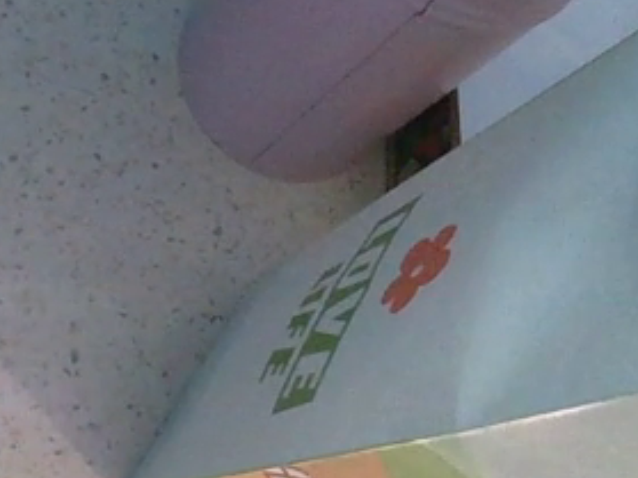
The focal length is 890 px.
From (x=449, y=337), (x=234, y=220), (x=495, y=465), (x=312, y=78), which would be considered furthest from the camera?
(x=234, y=220)

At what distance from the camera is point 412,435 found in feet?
0.567

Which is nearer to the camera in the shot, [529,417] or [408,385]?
[529,417]

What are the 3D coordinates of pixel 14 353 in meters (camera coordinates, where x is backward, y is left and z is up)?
(-0.327, 0.116, -0.044)

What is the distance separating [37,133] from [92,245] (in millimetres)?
53

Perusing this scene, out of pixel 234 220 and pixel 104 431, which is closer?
pixel 104 431

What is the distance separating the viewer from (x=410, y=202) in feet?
0.872

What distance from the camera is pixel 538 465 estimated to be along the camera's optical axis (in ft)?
0.510

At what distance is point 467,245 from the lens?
209mm

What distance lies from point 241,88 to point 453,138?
9.3 cm

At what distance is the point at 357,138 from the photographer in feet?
1.239

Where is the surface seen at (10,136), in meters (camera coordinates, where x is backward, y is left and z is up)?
(-0.352, 0.126, 0.043)

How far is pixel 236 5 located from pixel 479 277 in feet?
0.642

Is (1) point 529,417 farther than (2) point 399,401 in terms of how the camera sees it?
No

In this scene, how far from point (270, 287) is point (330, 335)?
0.093 meters

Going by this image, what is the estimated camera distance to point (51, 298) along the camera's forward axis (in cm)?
34.0

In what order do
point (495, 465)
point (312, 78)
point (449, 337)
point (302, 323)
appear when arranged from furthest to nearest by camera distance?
point (312, 78) > point (302, 323) > point (449, 337) > point (495, 465)

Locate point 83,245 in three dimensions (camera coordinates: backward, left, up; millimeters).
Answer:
(-354, 96, -3)

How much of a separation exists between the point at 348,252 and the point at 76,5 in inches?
7.44

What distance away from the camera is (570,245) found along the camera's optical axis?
171mm

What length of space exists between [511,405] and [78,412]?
22.0 cm

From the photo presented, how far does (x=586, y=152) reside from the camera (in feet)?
0.625

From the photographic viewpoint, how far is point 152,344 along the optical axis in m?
0.355
